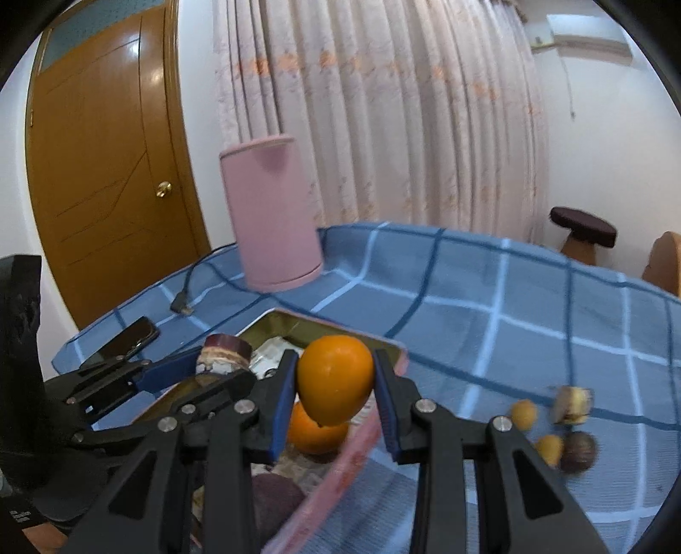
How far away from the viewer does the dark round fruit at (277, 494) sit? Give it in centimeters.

Around 10.4 cm.

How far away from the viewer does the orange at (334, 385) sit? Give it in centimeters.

Around 9.8 cm.

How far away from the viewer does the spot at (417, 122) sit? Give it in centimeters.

Around 102.1 cm.

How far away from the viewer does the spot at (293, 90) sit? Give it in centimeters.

Around 77.1 cm.

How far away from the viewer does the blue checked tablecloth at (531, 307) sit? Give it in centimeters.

Around 25.2 cm.

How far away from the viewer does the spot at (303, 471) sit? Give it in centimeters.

Around 15.4 cm.

